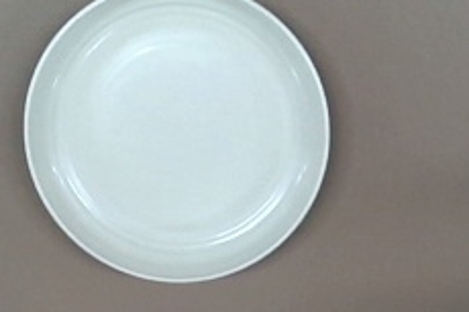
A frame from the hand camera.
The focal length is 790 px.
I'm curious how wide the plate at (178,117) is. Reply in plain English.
That'd be about 198 mm.
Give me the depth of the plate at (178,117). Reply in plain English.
The depth is 532 mm.
